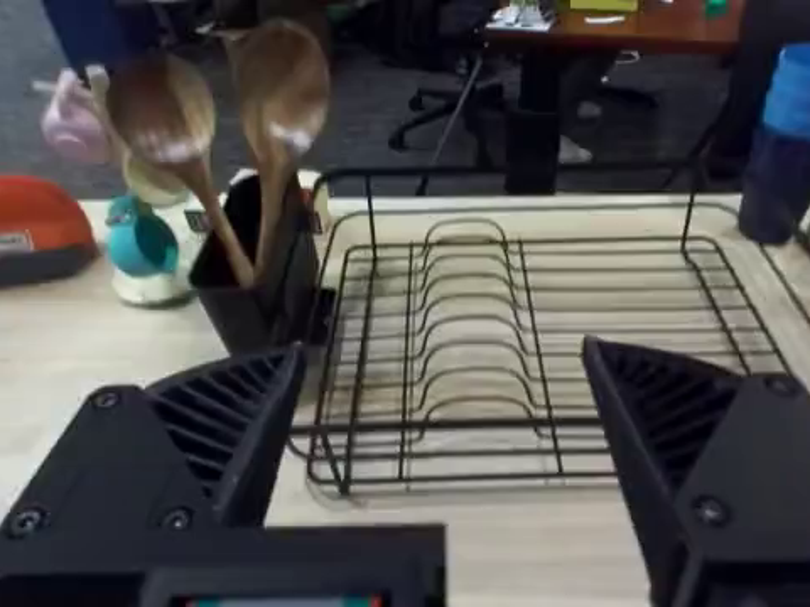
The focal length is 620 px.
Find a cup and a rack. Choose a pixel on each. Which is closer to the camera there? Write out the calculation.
Cup: at (142, 241), depth ≈ 54.5 cm
Rack: at (471, 284), depth ≈ 60.3 cm
Depths: 54.5 < 60.3
Closer to the camera: cup
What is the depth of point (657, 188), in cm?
252.5
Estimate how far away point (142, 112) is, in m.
0.444
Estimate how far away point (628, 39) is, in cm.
147.3
